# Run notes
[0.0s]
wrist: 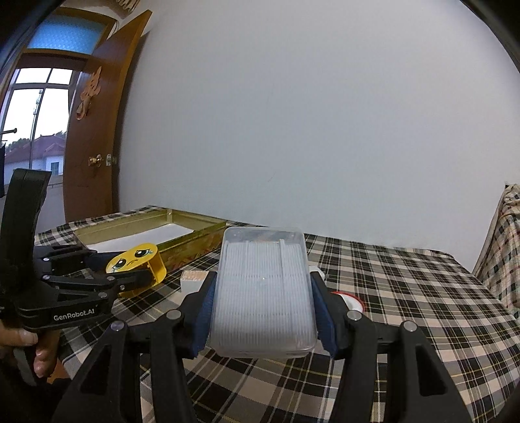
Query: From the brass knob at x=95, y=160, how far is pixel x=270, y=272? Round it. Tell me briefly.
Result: Best guess: 97cm.
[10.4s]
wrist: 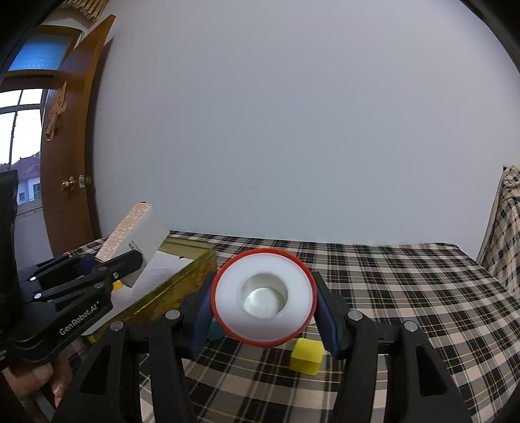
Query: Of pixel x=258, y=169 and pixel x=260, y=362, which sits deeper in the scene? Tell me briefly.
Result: My answer is pixel x=258, y=169.
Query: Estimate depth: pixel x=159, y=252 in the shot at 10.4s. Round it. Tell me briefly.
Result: 41cm from the camera.
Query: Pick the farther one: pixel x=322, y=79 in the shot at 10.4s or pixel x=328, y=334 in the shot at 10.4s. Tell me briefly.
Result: Looks like pixel x=322, y=79 in the shot at 10.4s.
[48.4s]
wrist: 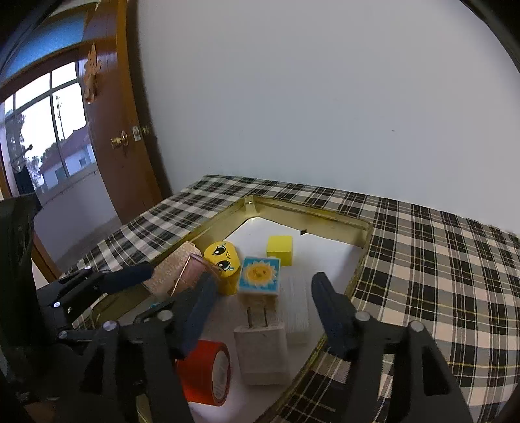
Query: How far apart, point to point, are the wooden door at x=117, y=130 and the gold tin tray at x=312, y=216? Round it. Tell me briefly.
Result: They're about 82cm apart.
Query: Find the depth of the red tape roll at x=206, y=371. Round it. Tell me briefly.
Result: Its depth is about 10cm.
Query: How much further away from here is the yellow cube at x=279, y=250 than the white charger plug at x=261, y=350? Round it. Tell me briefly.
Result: Around 12cm deeper.
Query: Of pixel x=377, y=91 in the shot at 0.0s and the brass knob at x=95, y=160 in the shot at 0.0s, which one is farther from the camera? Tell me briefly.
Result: That would be the brass knob at x=95, y=160 in the shot at 0.0s.
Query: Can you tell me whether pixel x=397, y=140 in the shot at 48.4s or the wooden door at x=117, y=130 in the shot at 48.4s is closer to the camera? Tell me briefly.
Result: I'd say pixel x=397, y=140 in the shot at 48.4s.
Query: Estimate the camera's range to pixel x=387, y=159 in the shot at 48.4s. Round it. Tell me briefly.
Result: Approximately 31cm.
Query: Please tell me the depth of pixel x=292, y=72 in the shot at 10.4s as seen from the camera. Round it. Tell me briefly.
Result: 39cm or so.
